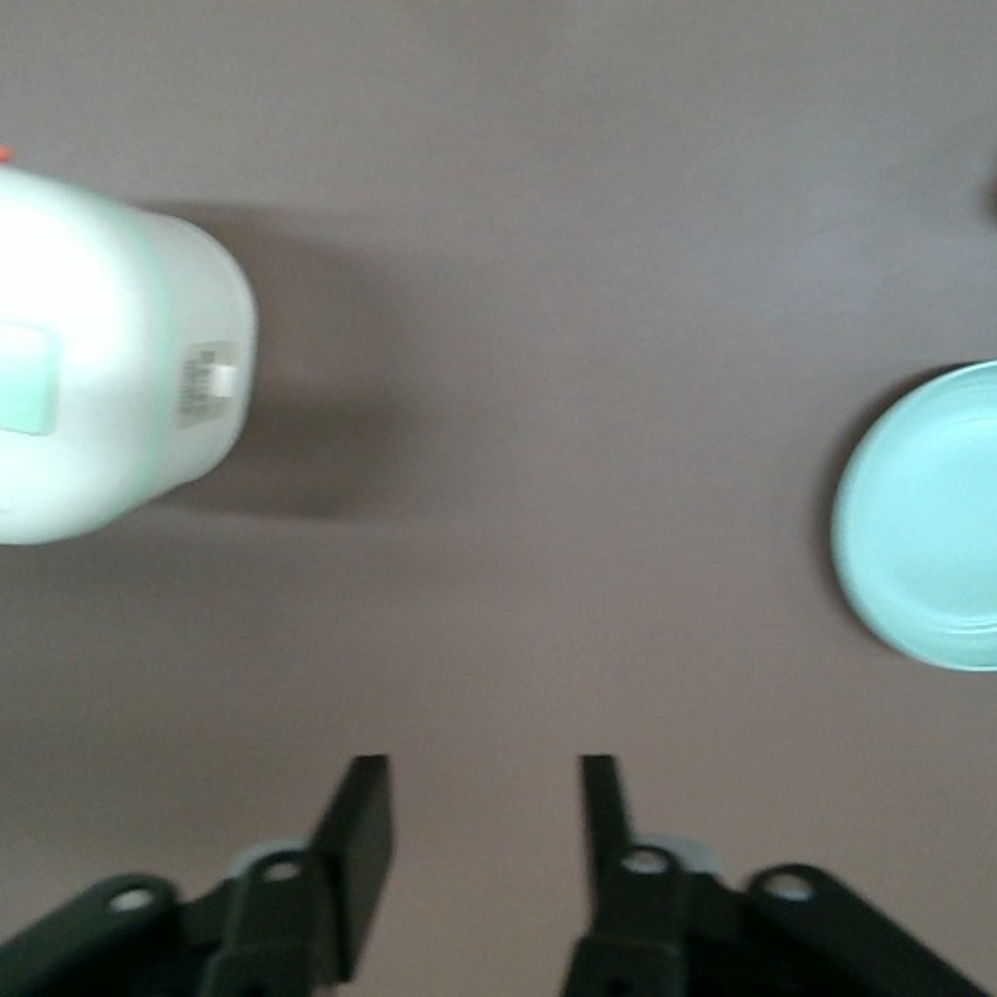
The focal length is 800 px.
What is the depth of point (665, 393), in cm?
50.1
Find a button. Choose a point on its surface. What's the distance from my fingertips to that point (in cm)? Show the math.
Where the fingertips would meet: pixel (490, 774), depth ≈ 15.5 cm
Button: pixel (21, 364), depth ≈ 32.2 cm
Ahead = object depth − fingertip depth = 32.2 − 15.5 = 16.7 cm
Right of the fingertips ≈ -20.1 cm
Down from the fingertips ≈ -10.8 cm
Distance = √(ahead² + right² + down²) = √(16.7² + (-20.1)² + (-10.8)²) = 28.3 cm
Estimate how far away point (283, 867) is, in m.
0.107
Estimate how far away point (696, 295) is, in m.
0.488
